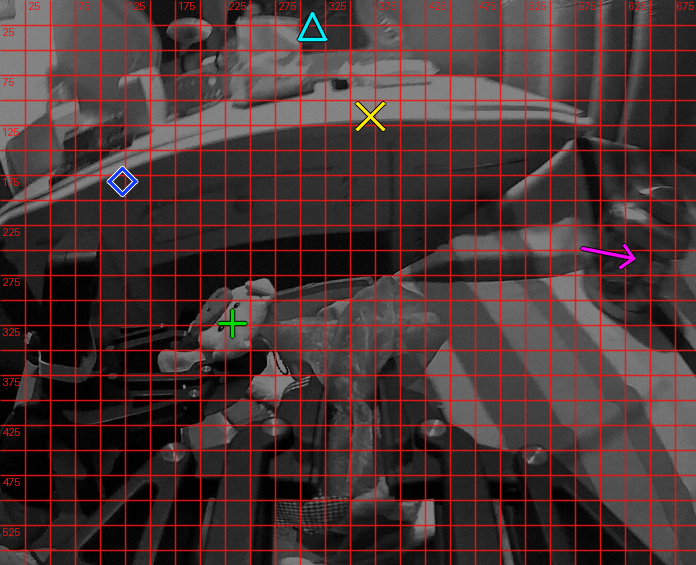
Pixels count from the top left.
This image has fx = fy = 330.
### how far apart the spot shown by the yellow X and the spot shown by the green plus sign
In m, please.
Approximately 0.332 m.

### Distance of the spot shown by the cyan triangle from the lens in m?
Approximately 0.666 m.

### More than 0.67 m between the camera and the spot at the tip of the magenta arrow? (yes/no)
No.

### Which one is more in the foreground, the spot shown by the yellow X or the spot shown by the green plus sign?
The spot shown by the green plus sign.

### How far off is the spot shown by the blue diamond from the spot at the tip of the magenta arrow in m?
Approximately 0.672 m.

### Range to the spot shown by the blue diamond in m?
Approximately 0.377 m.

